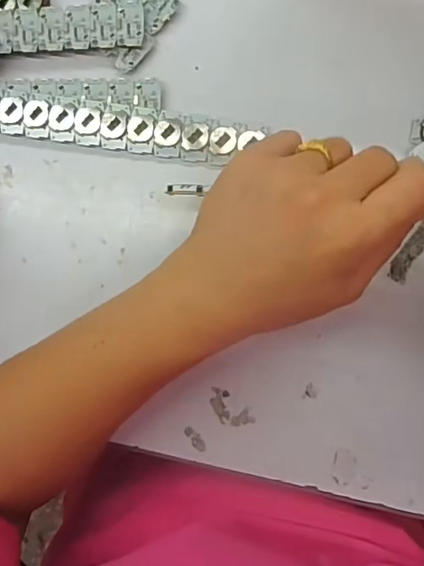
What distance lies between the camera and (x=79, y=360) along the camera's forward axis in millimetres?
263

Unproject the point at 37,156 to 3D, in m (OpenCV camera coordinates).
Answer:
(-0.123, -0.089, 0.336)

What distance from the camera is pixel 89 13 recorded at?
0.319m

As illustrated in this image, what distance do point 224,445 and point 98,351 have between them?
122 mm

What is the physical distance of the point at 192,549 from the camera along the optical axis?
0.248 metres

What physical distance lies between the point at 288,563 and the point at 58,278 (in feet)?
0.704

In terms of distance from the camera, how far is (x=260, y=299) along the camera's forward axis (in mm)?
237

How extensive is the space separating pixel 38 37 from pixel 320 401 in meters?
0.305

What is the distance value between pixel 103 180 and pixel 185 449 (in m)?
0.188

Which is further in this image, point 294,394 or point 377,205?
point 294,394

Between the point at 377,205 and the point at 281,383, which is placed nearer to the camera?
the point at 377,205

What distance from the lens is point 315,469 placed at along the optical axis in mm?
330

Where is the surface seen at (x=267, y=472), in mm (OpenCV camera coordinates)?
(34, 119, 332)

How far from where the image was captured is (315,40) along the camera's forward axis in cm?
32.6

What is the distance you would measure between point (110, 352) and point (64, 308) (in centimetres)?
9.8

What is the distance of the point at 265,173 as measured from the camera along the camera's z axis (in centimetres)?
23.7

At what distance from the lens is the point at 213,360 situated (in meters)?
0.334

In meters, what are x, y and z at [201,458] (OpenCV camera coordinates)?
(-0.008, 0.114, 0.336)

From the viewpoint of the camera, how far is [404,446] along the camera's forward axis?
33.5cm

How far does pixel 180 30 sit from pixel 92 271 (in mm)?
173

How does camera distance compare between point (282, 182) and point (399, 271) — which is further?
point (399, 271)
